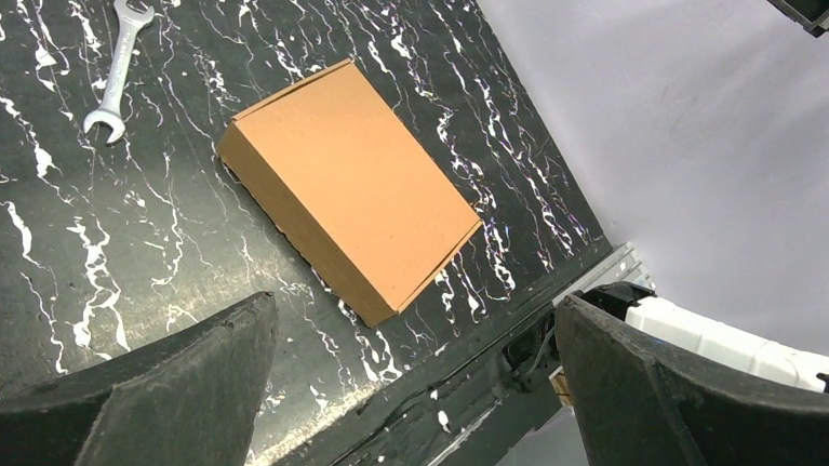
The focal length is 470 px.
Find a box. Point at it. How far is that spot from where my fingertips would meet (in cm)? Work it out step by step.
Where the fingertips would meet: pixel (415, 302), depth: about 14.9 cm
Box: pixel (365, 207), depth: about 51.4 cm
Forward = object depth - fingertip depth = 51.4 - 14.9 = 36.5 cm
Right of the fingertips: about -6.0 cm
Down from the fingertips: about -6.1 cm
Total distance = sqrt(forward^2 + right^2 + down^2) = sqrt(36.5^2 + (-6.0)^2 + (-6.1)^2) = 37.5 cm
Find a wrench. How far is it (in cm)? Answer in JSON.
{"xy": [133, 21], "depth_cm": 49.7}
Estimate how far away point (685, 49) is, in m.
0.69
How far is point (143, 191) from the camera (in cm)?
45.4
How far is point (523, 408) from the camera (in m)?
0.62
